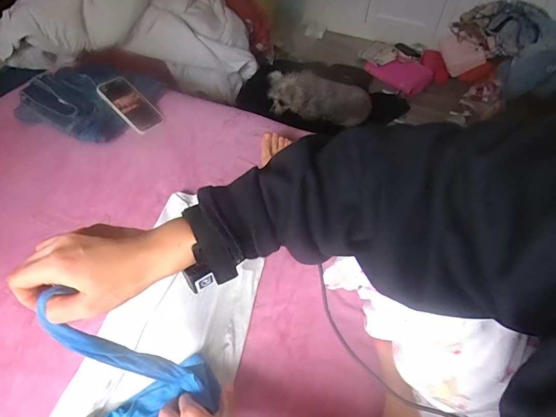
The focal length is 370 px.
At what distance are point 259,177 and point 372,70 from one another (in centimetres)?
167.1

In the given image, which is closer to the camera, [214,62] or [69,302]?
[69,302]

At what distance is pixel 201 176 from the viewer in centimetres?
79.4

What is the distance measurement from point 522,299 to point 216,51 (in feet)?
4.40

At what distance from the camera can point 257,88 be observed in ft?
4.65

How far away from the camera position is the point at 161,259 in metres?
0.33

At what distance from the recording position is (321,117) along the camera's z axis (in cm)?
152.2

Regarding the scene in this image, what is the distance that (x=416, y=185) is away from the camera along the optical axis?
29.3 centimetres

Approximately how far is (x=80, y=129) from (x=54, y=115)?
0.06 metres

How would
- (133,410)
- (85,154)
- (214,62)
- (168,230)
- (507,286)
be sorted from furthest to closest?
(214,62) → (85,154) → (133,410) → (168,230) → (507,286)

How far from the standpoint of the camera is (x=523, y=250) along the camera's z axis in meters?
0.26

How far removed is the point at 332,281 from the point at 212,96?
1158 mm

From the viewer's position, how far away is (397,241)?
30.5 centimetres

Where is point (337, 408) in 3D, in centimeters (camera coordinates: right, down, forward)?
(8.6, 29.0, 55.9)

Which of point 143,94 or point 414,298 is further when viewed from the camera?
point 143,94

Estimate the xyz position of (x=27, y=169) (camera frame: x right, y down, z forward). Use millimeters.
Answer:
(-531, -84, 780)

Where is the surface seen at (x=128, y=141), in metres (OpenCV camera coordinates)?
(-0.352, -0.159, 0.859)

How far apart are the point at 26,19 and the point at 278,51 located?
122.5 cm

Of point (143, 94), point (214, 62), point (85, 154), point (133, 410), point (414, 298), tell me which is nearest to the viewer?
point (414, 298)

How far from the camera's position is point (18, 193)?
2.424ft

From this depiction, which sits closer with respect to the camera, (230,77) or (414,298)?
(414,298)

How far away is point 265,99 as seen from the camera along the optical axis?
1.43 meters

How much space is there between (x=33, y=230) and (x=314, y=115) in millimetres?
1095
